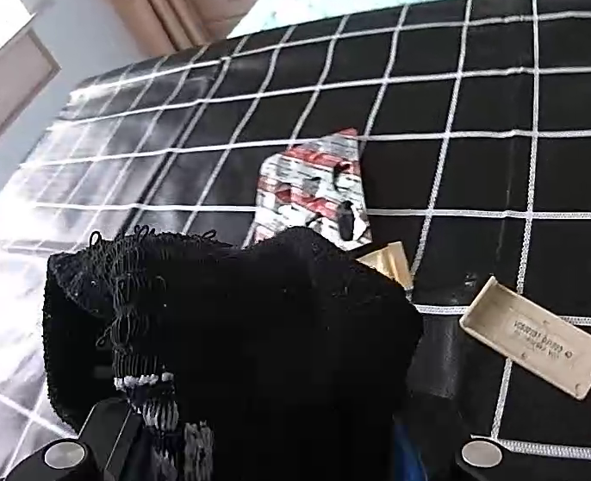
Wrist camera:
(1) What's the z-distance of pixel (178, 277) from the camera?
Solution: About 3.6 inches
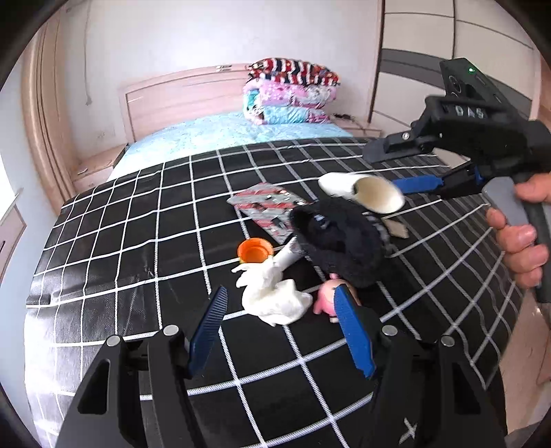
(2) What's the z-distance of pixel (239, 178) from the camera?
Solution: About 10.8 inches
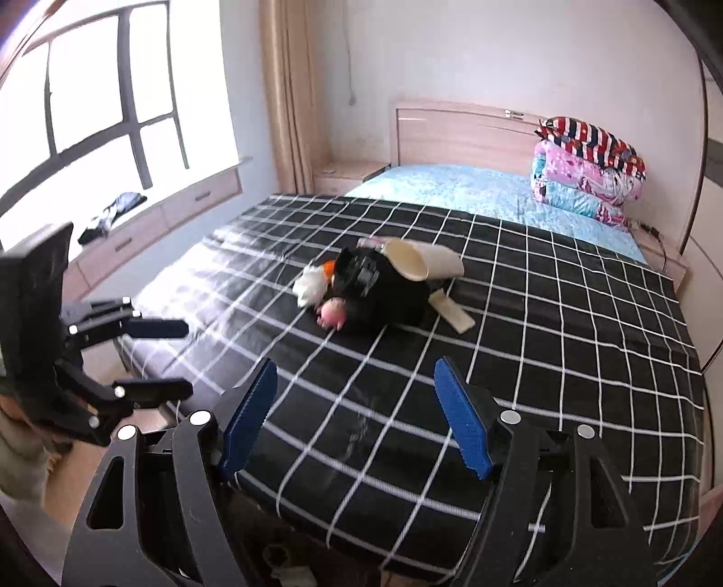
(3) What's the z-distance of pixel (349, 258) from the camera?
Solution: About 10.8 inches
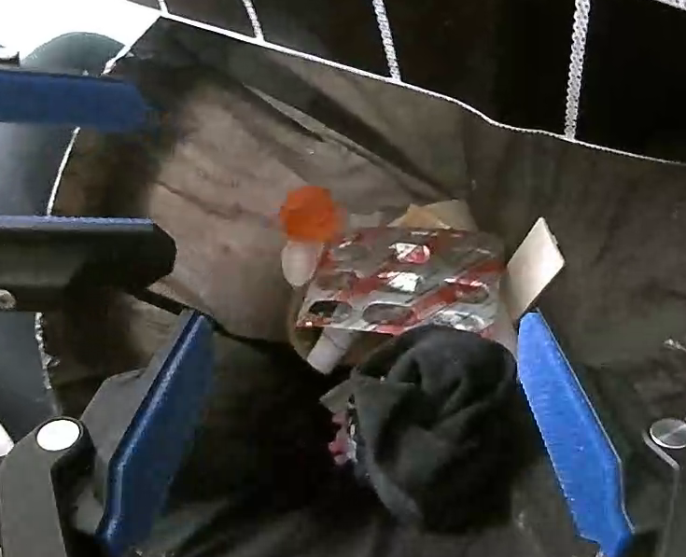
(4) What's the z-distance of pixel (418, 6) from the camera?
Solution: About 4.3 inches
